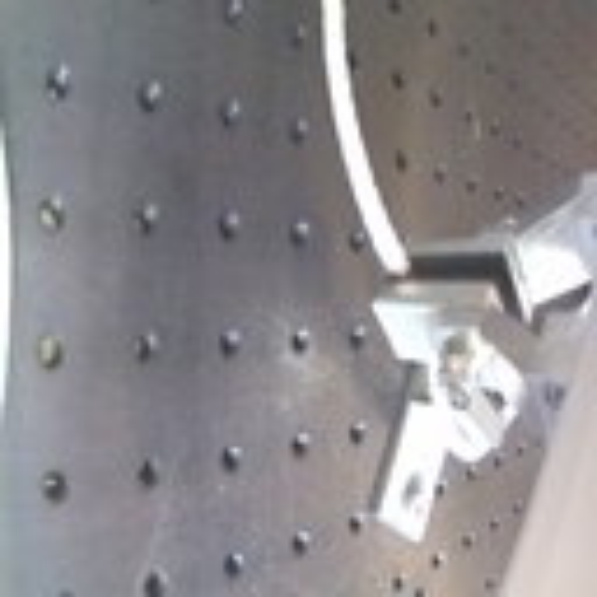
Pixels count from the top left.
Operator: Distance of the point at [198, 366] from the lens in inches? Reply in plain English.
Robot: 5.0 inches or so.
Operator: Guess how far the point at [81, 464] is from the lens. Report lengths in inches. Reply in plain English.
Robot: Roughly 4.2 inches.
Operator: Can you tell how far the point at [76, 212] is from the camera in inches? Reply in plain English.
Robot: 4.2 inches or so.
